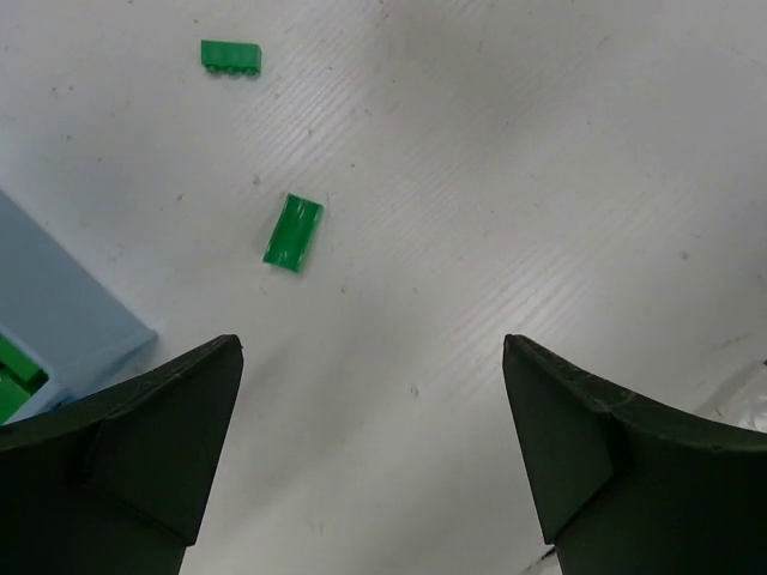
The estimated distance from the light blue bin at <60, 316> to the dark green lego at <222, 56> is 0.124 m.
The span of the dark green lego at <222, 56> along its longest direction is 0.025 m.
